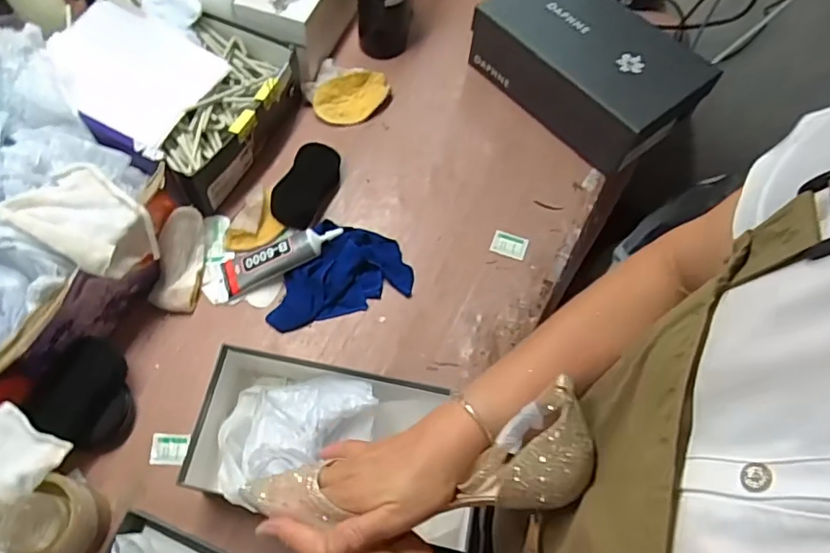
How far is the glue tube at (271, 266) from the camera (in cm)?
72.8
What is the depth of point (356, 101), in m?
0.823
